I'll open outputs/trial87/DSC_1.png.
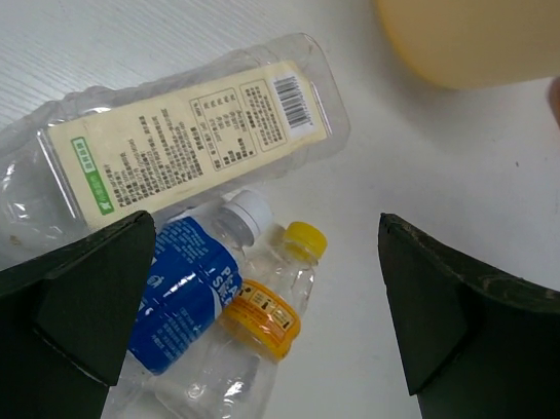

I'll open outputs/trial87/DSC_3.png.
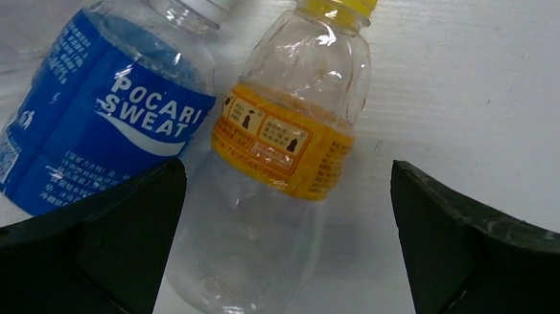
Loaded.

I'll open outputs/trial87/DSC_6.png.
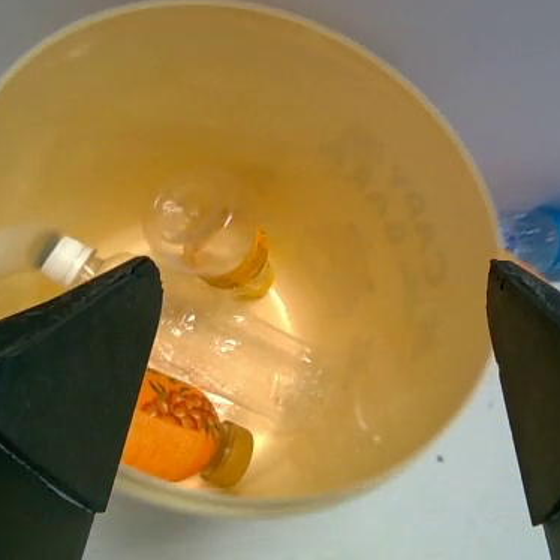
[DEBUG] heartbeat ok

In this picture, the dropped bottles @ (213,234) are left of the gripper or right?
left

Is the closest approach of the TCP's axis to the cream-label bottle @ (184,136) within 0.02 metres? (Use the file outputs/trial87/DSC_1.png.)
No

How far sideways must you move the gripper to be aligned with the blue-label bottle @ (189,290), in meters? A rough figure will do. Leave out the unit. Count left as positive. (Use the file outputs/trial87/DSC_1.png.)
0.04

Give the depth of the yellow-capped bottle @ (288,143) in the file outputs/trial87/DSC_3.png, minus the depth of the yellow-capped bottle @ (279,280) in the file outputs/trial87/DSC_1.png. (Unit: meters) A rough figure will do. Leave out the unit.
-0.18

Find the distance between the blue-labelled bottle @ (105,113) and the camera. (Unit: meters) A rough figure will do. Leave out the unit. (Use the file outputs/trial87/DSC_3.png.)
0.12

